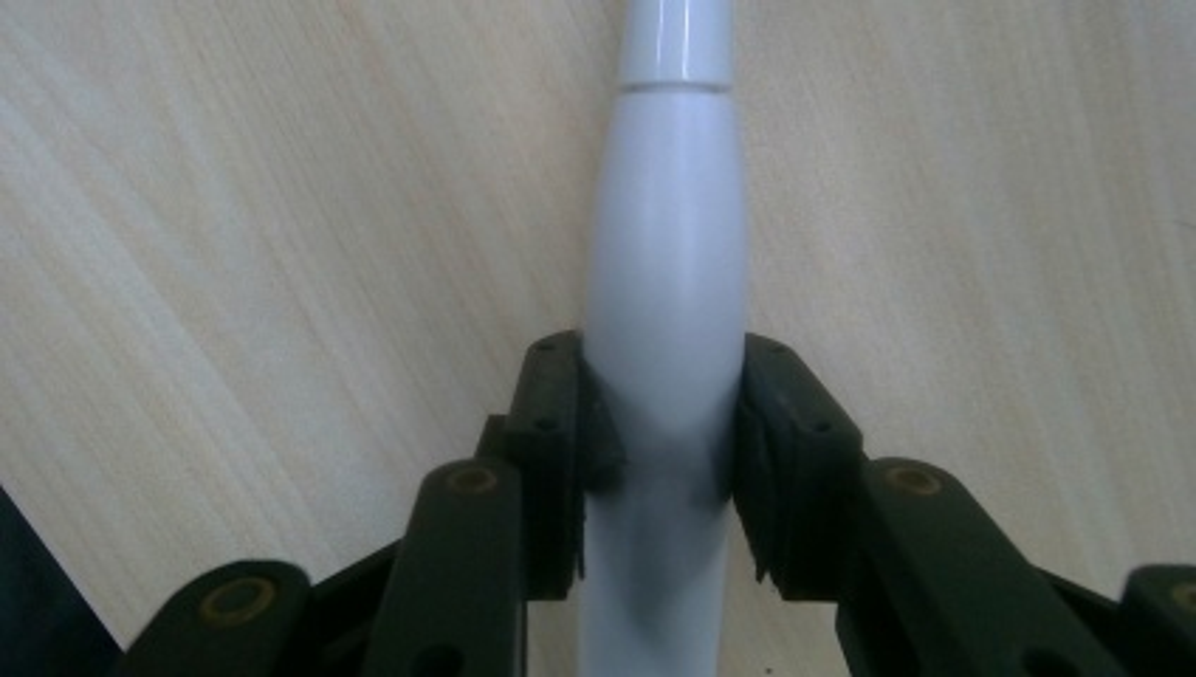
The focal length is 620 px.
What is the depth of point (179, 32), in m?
0.11
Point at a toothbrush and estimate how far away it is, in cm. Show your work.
Location: (661, 339)
Opposite edges: (584, 336), (742, 340)
Span in pixels = √((742 - 584)² + (340 - 336)²) = 158 px
Physical span ≈ 2.3 cm
Depth = focal length · physical span / span in pixels = 620 · 2.3 / 158 = 9.0 cm
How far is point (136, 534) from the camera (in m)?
0.13
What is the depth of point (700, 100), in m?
0.08
